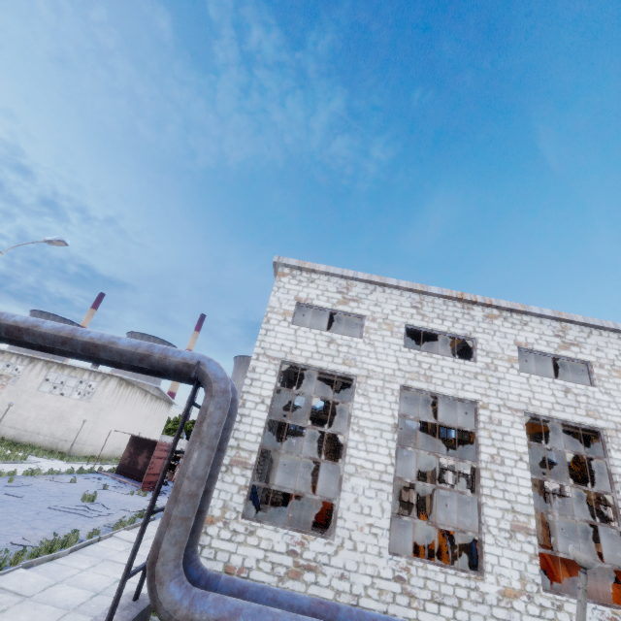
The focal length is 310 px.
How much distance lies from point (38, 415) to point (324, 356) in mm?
33449

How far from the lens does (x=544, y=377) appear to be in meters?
11.8

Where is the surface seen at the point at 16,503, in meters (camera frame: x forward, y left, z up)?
(12.41, 11.77, -7.70)

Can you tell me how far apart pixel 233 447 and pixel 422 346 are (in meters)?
13.0

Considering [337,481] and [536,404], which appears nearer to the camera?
[536,404]

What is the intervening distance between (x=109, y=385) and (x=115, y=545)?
83.0 feet

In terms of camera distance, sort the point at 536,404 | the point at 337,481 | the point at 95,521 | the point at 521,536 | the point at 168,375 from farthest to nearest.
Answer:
the point at 337,481 > the point at 95,521 > the point at 536,404 > the point at 521,536 > the point at 168,375

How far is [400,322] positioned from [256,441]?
7.04 metres

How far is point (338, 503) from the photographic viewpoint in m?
9.83

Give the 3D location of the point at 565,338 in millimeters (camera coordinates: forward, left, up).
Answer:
(12633, -10363, -1125)

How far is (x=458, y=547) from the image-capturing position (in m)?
14.2

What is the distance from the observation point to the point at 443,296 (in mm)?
13055

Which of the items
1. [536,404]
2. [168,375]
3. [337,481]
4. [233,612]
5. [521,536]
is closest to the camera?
[233,612]

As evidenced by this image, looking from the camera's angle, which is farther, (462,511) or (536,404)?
(462,511)

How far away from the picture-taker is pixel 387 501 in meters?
9.78

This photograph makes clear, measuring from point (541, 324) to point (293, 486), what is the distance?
1841 cm

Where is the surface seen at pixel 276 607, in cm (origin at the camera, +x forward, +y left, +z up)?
(595, 66, -570)

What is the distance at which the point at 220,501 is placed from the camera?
9.58 metres

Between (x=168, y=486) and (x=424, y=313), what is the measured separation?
25058mm

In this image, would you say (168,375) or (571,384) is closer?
(168,375)

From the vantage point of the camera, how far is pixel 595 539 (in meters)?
14.8

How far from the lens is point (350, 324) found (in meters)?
17.6

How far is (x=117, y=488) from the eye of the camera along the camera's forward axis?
19703 mm
